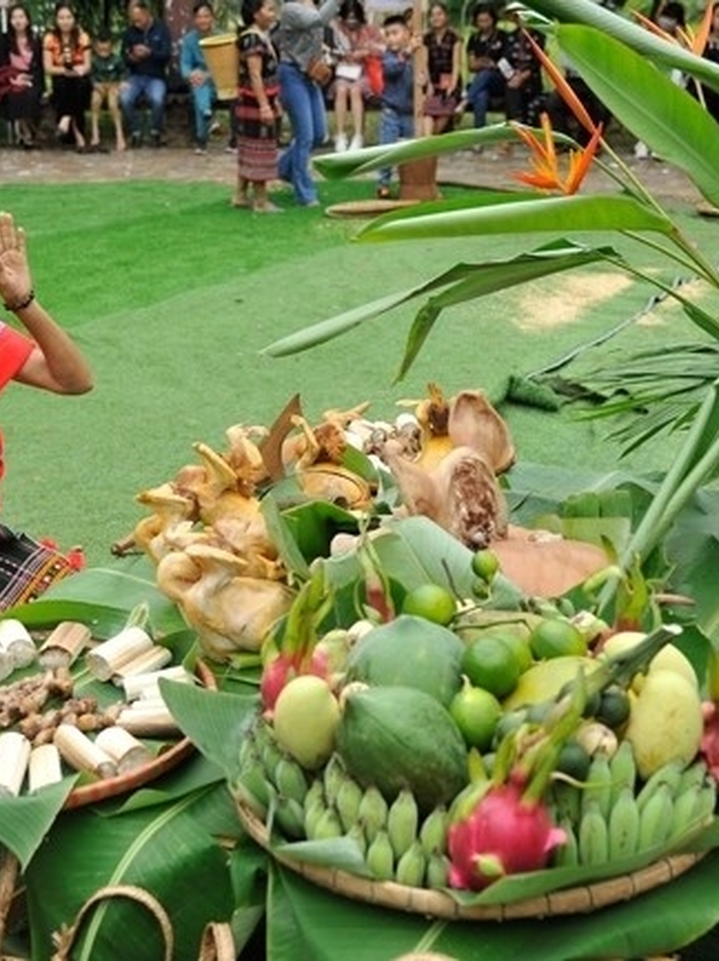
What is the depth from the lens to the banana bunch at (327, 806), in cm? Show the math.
Edge pixels: (237, 774), (448, 869)
True size across the line of sight ≈ 28.0 cm
Size in pixels = √((448 − 237)² + (869 − 774)²) = 231 px
Focal length ≈ 1270 px
Depth = focal length × true size ÷ size in pixels = 1270 × 28.0 ÷ 231 = 153.9 cm
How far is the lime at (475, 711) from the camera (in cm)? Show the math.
Edge pixels: (491, 694), (467, 743)
True size across the line of sight ≈ 7.0 cm
Size in pixels = √((491 − 467)² + (743 − 694)²) = 55 px
Depth = focal length × true size ÷ size in pixels = 1270 × 7.0 ÷ 55 = 161.6 cm
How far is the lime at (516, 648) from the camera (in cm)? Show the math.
Edge pixels: (495, 629), (528, 668)
True size across the line of sight ≈ 6.8 cm
Size in pixels = √((528 − 495)² + (668 − 629)²) = 51 px
Depth = focal length × true size ÷ size in pixels = 1270 × 6.8 ÷ 51 = 169.3 cm
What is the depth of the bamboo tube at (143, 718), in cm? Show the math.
Edge pixels: (115, 722), (175, 719)
True size across the line of sight ≈ 9.5 cm
Size in pixels = √((175 − 115)² + (722 − 719)²) = 60 px
Depth = focal length × true size ÷ size in pixels = 1270 × 9.5 ÷ 60 = 201.1 cm
